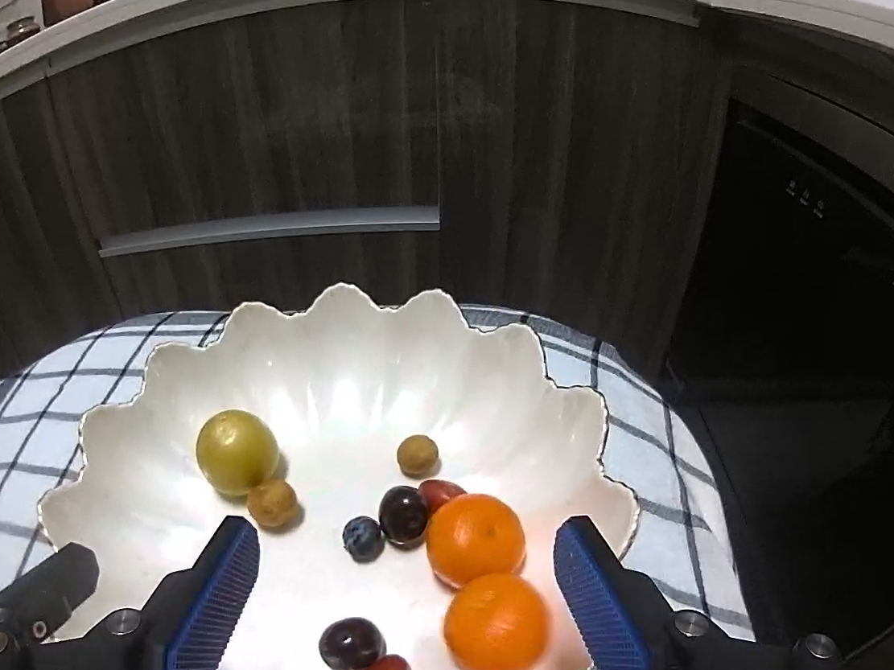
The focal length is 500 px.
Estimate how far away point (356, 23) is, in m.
0.494
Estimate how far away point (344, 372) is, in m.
0.313
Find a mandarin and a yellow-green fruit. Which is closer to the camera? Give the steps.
Mandarin: at (495, 621), depth ≈ 17.4 cm
Yellow-green fruit: at (236, 450), depth ≈ 25.3 cm
Compare the depths: 17.4 < 25.3
Answer: mandarin
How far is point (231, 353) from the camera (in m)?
0.301
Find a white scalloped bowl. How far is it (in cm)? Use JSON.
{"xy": [348, 378], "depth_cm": 31.2}
